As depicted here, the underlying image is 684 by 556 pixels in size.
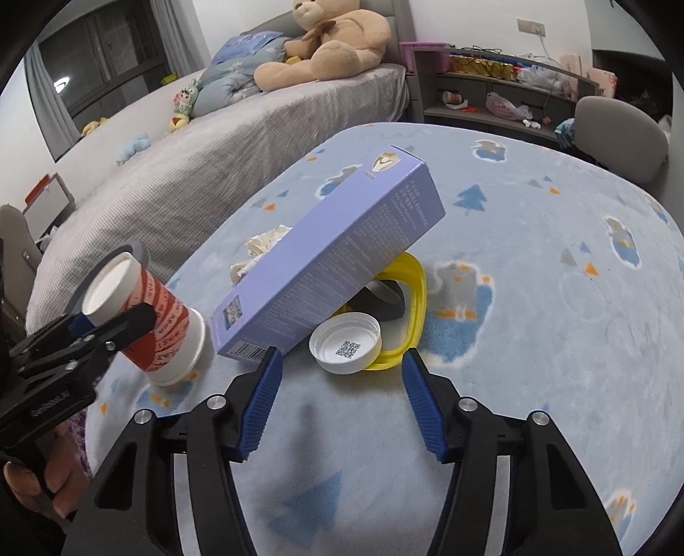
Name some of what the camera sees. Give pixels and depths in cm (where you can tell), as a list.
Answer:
- white plastic bottle cap (345, 341): 14.0 cm
- yellow plastic ring (417, 299)
- pale blue patterned rug (535, 274): 16.6 cm
- tilted lavender cardboard box (329, 265): 13.2 cm

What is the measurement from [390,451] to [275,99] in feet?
2.829

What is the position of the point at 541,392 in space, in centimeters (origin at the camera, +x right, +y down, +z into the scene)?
(11.9, 6.3, 11.5)

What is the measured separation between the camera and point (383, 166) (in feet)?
0.406

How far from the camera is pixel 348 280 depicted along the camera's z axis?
0.145 metres

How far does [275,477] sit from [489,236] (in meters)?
0.240

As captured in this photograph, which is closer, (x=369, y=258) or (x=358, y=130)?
(x=369, y=258)

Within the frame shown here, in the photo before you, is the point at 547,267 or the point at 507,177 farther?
the point at 507,177

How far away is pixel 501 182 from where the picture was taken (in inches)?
9.83

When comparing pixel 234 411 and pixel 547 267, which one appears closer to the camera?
pixel 234 411

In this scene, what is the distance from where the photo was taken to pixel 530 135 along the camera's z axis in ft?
2.383

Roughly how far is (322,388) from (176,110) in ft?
6.543

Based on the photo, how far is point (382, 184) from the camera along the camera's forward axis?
0.119 meters

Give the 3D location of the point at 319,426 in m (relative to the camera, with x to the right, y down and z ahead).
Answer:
(-0.013, 0.080, 0.135)

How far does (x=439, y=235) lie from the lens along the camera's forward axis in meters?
0.212

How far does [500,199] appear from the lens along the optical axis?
231 millimetres

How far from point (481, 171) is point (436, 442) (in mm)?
315

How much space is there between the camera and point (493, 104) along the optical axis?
792 mm
